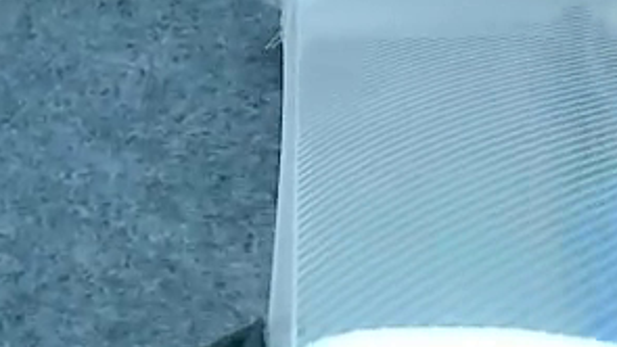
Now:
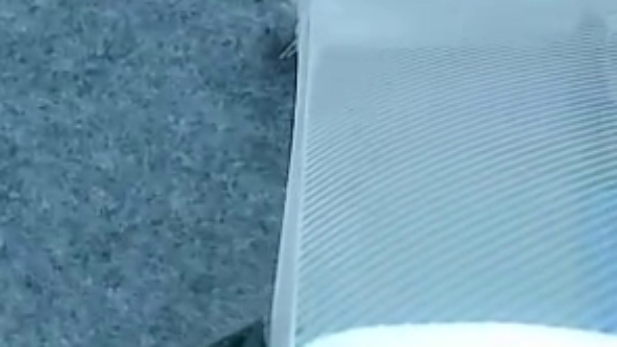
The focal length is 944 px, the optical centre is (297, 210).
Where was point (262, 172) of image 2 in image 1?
[159, 212]
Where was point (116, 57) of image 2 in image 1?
[0, 122]
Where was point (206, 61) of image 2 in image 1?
[88, 112]
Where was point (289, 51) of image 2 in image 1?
[169, 89]
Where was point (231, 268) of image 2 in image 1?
[143, 311]
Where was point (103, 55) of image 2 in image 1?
out of view
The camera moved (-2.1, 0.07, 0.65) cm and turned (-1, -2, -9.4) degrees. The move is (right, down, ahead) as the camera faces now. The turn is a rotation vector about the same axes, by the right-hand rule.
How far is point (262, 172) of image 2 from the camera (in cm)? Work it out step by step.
Same point in image 1: (159, 212)
Lens distortion: small
Corrected for the turn = (159, 212) rotated by (1, 2, 9.4) degrees = (195, 176)
Shift in x = 195 − 262 = -67 px
Pixels from centre = 195 − 297 = -102 px
Depth = (focal length × move right − pixels from centre × move ahead) / shift = (944 × (-2.1) − (-102) × 0.65) / (-67) = (-1982.4 − (-66.3)) / (-67) = -1916.1 / (-67) = 28.6 cm
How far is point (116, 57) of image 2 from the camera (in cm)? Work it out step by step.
Same point in image 1: (0, 122)
Lens distortion: small
Corrected for the turn = (0, 122) rotated by (1, 2, 9.4) degrees = (55, 62)
Shift in x = 55 − 116 = -61 px
Pixels from centre = 55 − 297 = -242 px
Depth = (focal length × move right − pixels from centre × move ahead) / shift = (944 × (-2.1) − (-242) × 0.65) / (-61) = (-1982.4 − (-157.3)) / (-61) = -1825.1 / (-61) = 29.9 cm
